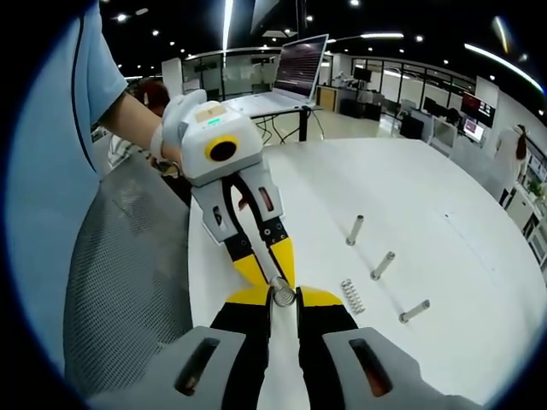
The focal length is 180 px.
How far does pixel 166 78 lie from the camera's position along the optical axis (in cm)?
373.2

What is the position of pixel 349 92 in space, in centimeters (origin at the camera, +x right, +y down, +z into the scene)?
(186.6, -312.0, 389.2)

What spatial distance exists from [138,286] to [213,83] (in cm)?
602.4

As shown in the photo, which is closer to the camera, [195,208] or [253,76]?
[195,208]

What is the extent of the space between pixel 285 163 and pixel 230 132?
387mm

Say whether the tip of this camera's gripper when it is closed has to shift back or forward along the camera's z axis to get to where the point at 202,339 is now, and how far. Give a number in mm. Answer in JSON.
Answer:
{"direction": "back", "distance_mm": 77}

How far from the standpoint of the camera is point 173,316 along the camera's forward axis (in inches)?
7.51

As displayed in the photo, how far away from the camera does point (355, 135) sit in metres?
2.985

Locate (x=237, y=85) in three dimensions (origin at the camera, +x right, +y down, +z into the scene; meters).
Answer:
(-1.344, -3.786, 4.542)

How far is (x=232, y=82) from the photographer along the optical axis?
443.7 cm

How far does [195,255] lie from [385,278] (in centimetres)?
30.5

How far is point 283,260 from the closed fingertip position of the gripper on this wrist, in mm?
41

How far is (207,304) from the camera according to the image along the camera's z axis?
208mm

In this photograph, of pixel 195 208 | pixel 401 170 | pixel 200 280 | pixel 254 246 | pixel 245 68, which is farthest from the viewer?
pixel 245 68

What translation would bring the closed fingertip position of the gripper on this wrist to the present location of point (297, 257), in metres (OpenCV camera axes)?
(0.022, 0.014, 0.144)

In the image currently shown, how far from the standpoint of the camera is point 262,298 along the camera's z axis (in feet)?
0.300

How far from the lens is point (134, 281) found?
0.164 meters

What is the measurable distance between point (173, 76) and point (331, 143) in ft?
20.349

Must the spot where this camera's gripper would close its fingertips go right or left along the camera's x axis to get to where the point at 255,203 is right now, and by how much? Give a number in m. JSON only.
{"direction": "left", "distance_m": 0.027}

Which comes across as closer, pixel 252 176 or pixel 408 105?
pixel 252 176

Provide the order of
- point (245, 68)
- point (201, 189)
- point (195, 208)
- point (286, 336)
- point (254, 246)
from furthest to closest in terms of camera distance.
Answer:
point (245, 68), point (195, 208), point (254, 246), point (286, 336), point (201, 189)

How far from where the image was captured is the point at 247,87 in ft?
15.201

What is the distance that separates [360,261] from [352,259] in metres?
0.014

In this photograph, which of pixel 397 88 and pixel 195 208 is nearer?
pixel 195 208

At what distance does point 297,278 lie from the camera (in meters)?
0.241

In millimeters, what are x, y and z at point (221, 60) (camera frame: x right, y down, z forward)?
(-1774, -4466, 3866)

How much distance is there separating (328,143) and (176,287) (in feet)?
2.080
